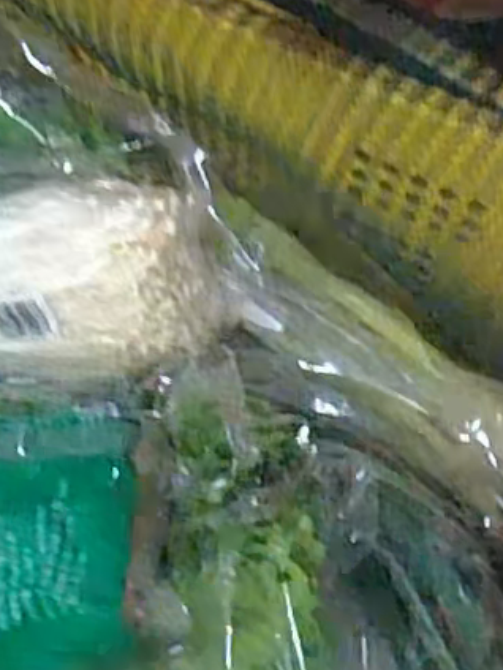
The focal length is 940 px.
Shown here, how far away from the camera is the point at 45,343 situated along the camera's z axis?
1.494 ft

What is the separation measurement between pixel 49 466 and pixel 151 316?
0.113 meters

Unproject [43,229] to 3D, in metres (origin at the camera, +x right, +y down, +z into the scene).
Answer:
(-0.096, -0.048, 0.441)

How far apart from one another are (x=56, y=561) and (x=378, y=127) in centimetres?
23.8

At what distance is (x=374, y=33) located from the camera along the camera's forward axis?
424 mm

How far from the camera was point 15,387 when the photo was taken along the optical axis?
473mm

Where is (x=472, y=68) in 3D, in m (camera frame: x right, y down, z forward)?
(0.094, -0.113, 0.416)

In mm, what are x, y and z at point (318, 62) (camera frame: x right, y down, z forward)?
(29, -117, 422)

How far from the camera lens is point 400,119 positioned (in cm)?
42.2

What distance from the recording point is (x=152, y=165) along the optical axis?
46.2 cm

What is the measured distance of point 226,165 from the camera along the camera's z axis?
1.700 ft

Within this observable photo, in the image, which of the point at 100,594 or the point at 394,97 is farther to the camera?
the point at 394,97

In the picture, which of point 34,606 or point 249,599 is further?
point 249,599

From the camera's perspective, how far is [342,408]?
0.430 metres

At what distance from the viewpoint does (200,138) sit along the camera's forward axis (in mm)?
503

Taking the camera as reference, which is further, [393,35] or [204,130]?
[204,130]

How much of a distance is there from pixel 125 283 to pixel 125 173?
64 millimetres

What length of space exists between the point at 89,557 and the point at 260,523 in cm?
7.5

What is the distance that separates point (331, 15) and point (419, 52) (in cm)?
4.2

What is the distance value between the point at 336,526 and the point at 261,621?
0.050 m

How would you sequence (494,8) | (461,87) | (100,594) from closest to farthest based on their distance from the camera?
(100,594) < (461,87) < (494,8)

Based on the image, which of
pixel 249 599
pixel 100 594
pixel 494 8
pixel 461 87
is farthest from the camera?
pixel 494 8

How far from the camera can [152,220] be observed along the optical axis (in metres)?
0.434
